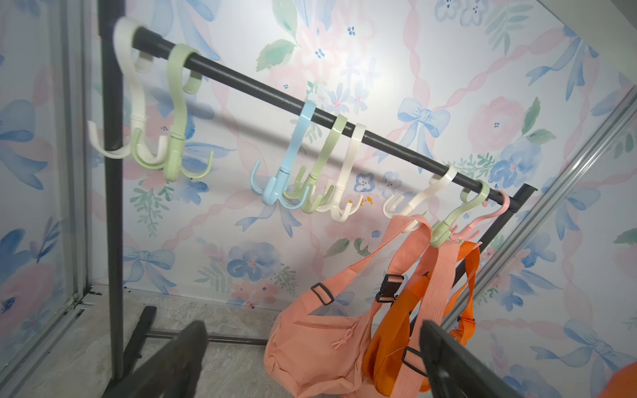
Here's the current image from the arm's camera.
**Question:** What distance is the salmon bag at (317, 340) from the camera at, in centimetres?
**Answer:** It's about 51.9 cm away.

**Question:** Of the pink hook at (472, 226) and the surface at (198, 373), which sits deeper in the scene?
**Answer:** I think the pink hook at (472, 226).

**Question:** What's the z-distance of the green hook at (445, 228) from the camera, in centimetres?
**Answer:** About 39.5 cm.

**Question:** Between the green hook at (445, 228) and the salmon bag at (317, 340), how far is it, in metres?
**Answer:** Somewhere around 0.364 m.

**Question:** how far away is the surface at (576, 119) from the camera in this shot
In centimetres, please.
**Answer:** About 60.7 cm from the camera.

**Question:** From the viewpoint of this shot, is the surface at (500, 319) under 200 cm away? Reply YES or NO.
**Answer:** YES

